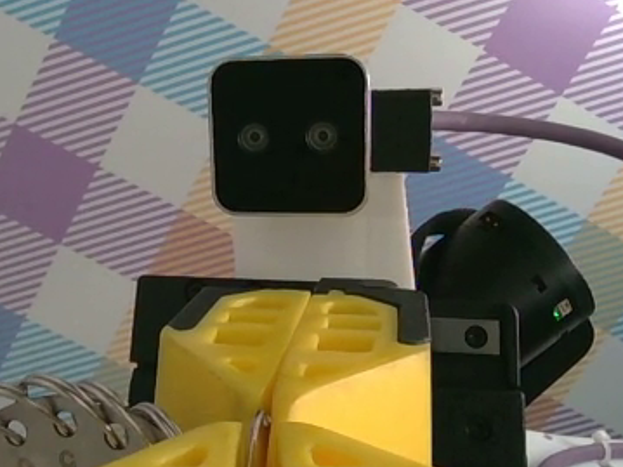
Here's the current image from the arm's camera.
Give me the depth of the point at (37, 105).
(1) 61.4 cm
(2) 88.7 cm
1
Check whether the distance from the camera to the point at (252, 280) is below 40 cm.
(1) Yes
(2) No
1
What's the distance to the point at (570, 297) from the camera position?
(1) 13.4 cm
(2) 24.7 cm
2
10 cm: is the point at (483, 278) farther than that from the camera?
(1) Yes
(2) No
1
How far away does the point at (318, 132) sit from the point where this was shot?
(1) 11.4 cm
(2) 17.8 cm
2
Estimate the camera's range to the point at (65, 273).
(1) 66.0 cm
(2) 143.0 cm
1
